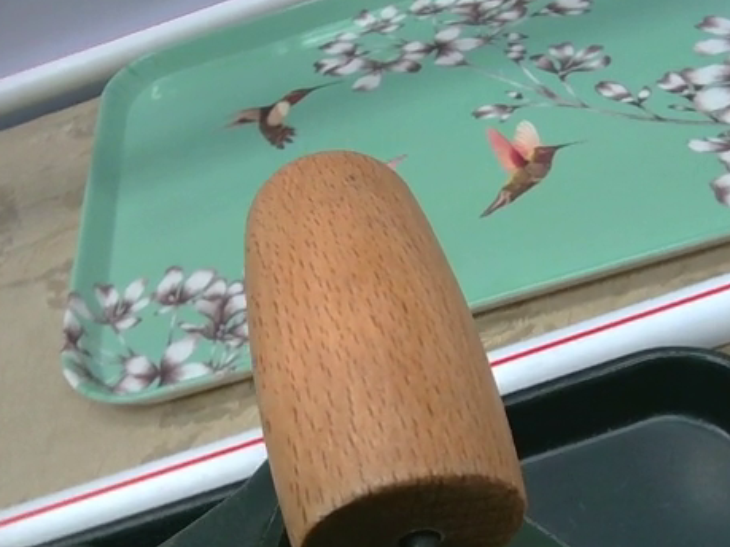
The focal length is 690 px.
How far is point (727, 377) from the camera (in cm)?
23.7
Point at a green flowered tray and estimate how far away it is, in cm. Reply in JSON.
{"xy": [621, 105], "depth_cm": 35.9}
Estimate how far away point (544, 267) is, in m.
0.306
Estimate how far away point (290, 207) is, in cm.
10.0
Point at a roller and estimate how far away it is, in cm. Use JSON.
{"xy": [387, 434], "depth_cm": 7.6}
